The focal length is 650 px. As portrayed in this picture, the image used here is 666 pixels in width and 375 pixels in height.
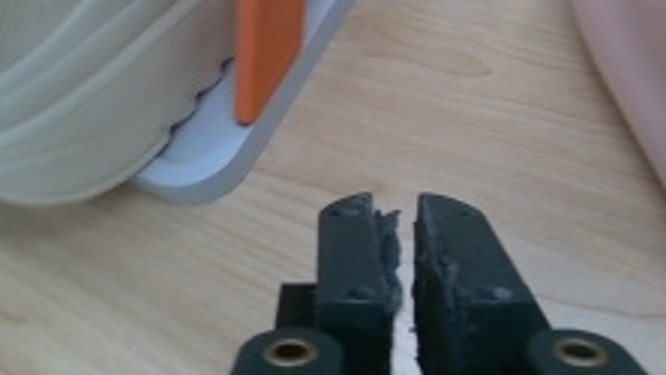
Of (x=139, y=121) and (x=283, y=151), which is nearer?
(x=139, y=121)

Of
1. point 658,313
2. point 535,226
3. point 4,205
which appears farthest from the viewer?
point 4,205

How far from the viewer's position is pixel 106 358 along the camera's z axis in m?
0.205

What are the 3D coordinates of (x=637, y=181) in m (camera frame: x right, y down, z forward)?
(0.093, -0.002, 0.198)

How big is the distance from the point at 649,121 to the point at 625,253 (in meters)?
0.039

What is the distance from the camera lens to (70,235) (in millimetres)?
233

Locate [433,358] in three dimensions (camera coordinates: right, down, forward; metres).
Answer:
(0.013, 0.022, 0.085)

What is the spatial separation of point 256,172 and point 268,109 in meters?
0.022

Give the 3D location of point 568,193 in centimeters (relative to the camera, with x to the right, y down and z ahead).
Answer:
(7.3, 0.2, 20.1)

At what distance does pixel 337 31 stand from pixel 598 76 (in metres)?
0.098

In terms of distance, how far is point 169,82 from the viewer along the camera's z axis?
0.703ft

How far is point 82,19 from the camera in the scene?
0.189m

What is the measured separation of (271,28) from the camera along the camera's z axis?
0.215m

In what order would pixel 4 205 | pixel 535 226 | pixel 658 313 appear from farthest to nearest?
pixel 4 205 > pixel 535 226 > pixel 658 313

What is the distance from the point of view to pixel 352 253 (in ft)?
0.284

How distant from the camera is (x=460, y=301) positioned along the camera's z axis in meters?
0.076

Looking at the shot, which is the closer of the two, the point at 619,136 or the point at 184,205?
the point at 619,136

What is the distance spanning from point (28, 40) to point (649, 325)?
0.706ft

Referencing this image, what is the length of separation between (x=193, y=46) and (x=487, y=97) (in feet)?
0.331

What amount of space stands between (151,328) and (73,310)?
3.0 cm

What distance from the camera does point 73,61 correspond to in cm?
18.8

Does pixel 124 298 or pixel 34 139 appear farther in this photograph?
pixel 124 298

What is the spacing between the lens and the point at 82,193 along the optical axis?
0.696 ft
